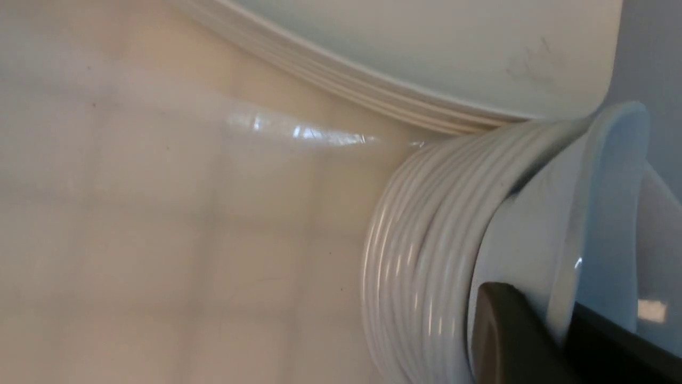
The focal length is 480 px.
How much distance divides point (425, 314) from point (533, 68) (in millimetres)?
120

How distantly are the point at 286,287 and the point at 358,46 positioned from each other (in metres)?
0.107

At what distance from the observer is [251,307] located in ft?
0.681

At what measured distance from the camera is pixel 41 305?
17.5cm

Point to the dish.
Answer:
(533, 230)

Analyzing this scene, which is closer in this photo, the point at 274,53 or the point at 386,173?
the point at 274,53

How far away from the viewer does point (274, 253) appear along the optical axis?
21.2cm

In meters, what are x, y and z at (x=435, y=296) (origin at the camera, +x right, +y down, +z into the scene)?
(0.029, 0.031, 0.150)

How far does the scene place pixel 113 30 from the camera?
185 millimetres

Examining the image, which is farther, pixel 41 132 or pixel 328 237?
pixel 328 237

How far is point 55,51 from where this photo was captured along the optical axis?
17.6 cm

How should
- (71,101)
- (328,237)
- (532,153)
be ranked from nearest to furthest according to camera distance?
(532,153), (71,101), (328,237)

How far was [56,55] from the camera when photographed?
0.176 meters

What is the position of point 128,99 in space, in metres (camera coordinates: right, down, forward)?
(-0.083, -0.038, 0.187)

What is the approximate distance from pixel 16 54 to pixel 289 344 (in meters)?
0.155

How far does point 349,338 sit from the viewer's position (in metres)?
0.230

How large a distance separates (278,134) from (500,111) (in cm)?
9.4

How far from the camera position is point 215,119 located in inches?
7.92
